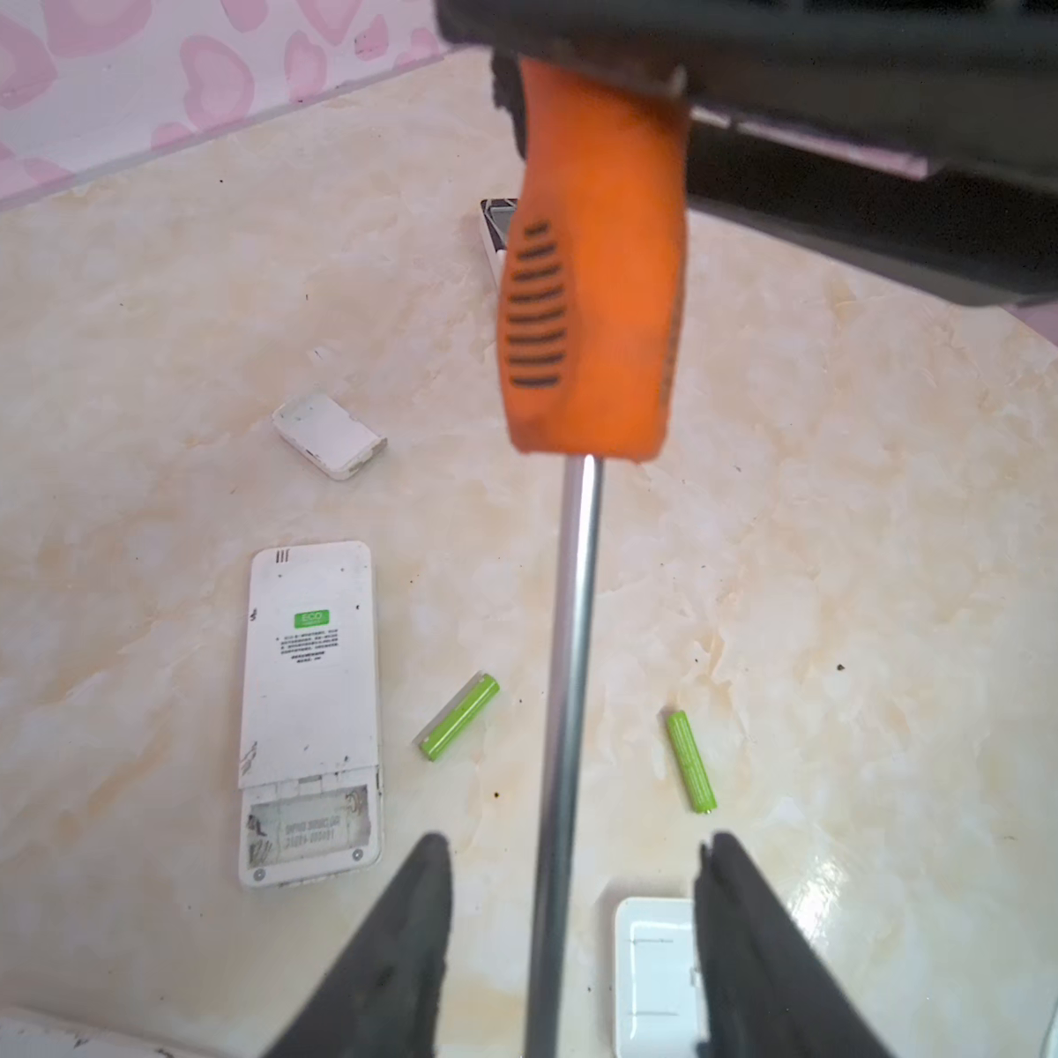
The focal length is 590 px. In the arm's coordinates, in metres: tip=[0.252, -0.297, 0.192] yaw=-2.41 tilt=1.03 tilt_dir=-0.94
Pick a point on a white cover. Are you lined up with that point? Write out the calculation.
White cover: pixel (651, 972)
Spot straight below the gripper: (568, 870)
Error right in the image ≈ 0.064 m
Error up in the image ≈ -0.023 m
Image right, in the arm's axes = (cos(yaw), sin(yaw)) = (cos(-2.41), sin(-2.41)) = (-0.744, -0.668)
Image up, in the arm's axes = (-sin(yaw), cos(yaw)) = (0.668, -0.744)
Move = error right × image right + error up × image up = 0.064 × (-0.744, -0.668) + (-0.023) × (0.668, -0.744) = (-0.063, -0.026) m
New position = tip + move = (0.252, -0.297) + (-0.063, -0.026) = (0.189, -0.323) m
Length of the move = √((-0.063)² + (-0.026)²) = 0.068 m
Lined up (within 0.02 m)? 0.068 ≥ 0.02, so no
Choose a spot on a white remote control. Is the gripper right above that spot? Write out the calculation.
White remote control: pixel (309, 714)
Spot straight below the gripper: (568, 870)
Error right in the image ≈ -0.086 m
Error up in the image ≈ 0.065 m
Image right, in the arm's axes = (cos(yaw), sin(yaw)) = (cos(-2.41), sin(-2.41)) = (-0.744, -0.668)
Image up, in the arm's axes = (-sin(yaw), cos(yaw)) = (0.668, -0.744)
Move = error right × image right + error up × image up = -0.086 × (-0.744, -0.668) + 0.065 × (0.668, -0.744) = (0.107, 0.009) m
New position = tip + move = (0.252, -0.297) + (0.107, 0.009) = (0.359, -0.288) m
Length of the move = √(0.107² + 0.009²) = 0.107 m
Lined up (within 0.02 m)? 0.107 ≥ 0.02, so no
